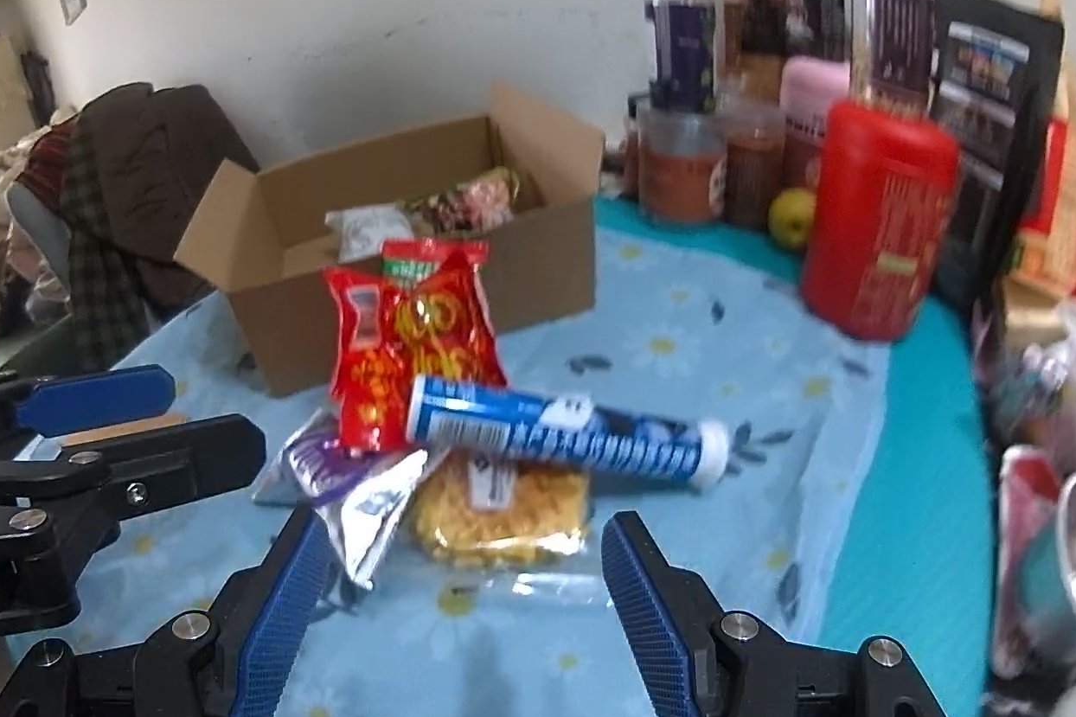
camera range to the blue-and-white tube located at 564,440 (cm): 21
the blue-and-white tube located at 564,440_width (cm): 3
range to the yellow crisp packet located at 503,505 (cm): 22
